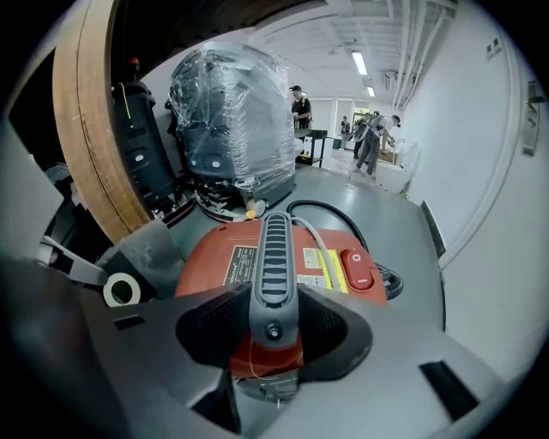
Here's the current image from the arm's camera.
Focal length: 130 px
**For this image, is the spot @ <313, 138> less than 800 mm away from the camera? Yes or no?**
No

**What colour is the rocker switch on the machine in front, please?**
The rocker switch is red.

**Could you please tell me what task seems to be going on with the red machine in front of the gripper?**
Handling a floor-cleaning machine

**Of pixel <219, 213> and pixel <245, 150>, which sits deeper in the scene?**
Pixel <219, 213>

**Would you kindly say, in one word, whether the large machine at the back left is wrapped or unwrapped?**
Wrapped

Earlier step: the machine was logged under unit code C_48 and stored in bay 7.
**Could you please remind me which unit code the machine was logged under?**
Unit code C_48

